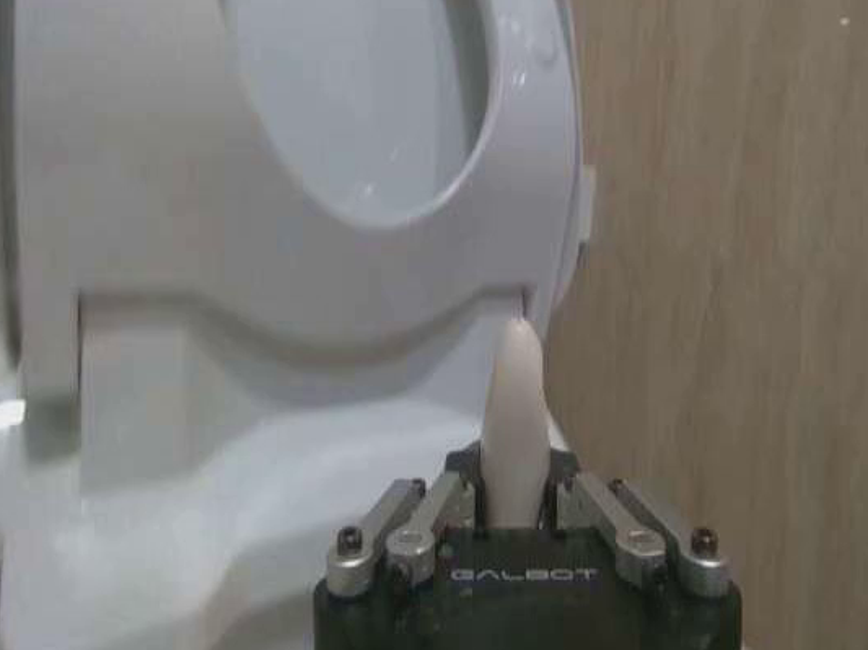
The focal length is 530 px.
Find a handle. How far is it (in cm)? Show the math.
Pixel: (513, 395)
Edges: (484, 423), (549, 423)
Apparent size = 549 - 484 = 65 px
Actual size ≈ 2.2 cm
Depth = focal length * actual size / apparent size = 530 * 2.2 / 65 = 17.9 cm
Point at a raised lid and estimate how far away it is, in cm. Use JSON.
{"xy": [339, 51], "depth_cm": 40.5}
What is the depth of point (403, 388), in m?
0.384
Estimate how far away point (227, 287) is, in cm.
30.0
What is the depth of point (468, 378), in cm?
40.3
